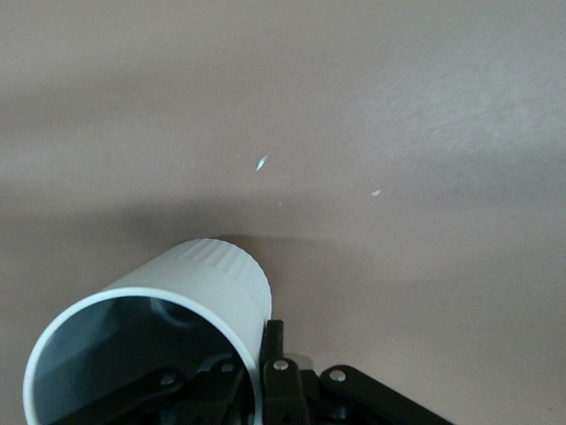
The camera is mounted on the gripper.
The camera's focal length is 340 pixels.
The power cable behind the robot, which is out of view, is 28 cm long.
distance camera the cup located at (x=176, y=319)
around 20.5 centimeters
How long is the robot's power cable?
The power cable is 28 cm long.
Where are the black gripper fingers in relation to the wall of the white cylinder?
One finger is inside the white cylinder and the other is against its outside, with the wall between them.
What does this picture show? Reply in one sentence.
A black robotic gripper holds a white, hollow, cup-like cylinder with a ridged end against a plain beige-brown surface that has a few small pale specks on it.
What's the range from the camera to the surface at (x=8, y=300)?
around 23.3 centimeters
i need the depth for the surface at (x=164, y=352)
around 18.8 centimeters
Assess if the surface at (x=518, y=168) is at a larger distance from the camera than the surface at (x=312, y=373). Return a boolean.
true
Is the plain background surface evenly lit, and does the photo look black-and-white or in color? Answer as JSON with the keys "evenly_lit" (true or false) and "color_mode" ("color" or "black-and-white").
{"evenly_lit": false, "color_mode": "color"}
